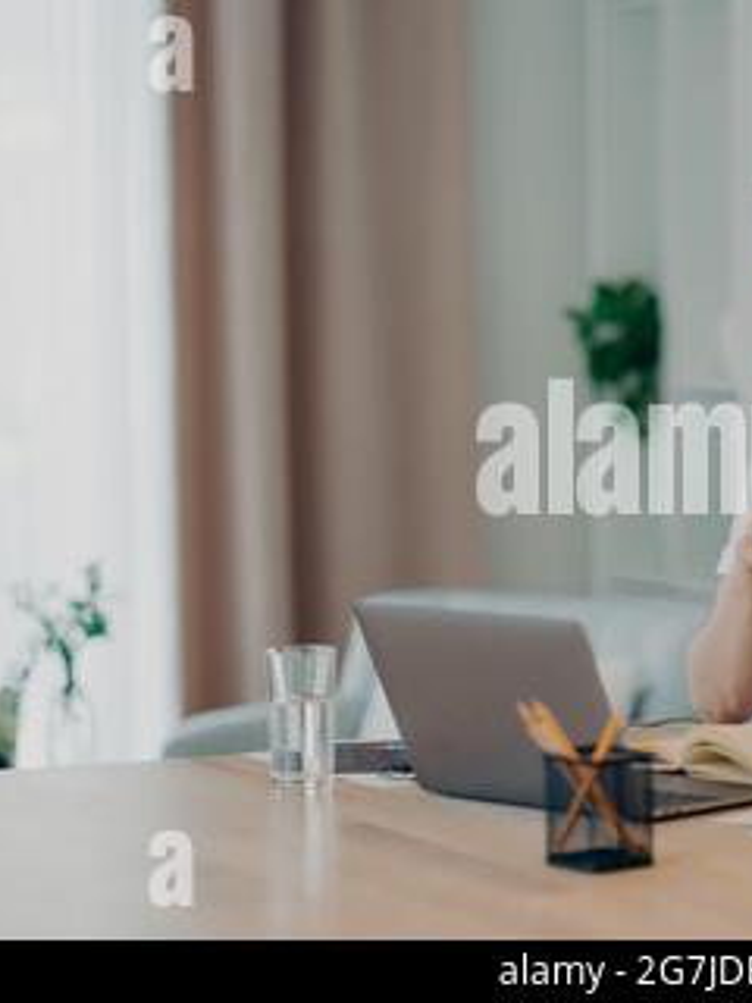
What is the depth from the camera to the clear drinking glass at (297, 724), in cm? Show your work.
Edge pixels: (307, 643), (307, 787)
Actual span parallel to the image plane ≈ 12.8 cm
Apparent span = 787 - 643 = 144 px
Focal length ≈ 2470 px
Distance = focal length × actual span / apparent span = 2470 × 12.8 / 144 = 219.6 cm
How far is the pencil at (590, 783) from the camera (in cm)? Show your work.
Edge pixels: (615, 709), (622, 845)
Actual span parallel to the image plane ≈ 10.0 cm
Apparent span = √((622 - 615)² + (845 - 709)²) = 136 px
Distance = focal length × actual span / apparent span = 2470 × 10.0 / 136 = 181.6 cm
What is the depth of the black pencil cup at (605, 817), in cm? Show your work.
Edge pixels: (588, 747), (588, 871)
Actual span parallel to the image plane ≈ 9.1 cm
Apparent span = 871 - 747 = 124 px
Distance = focal length × actual span / apparent span = 2470 × 9.1 / 124 = 181.3 cm
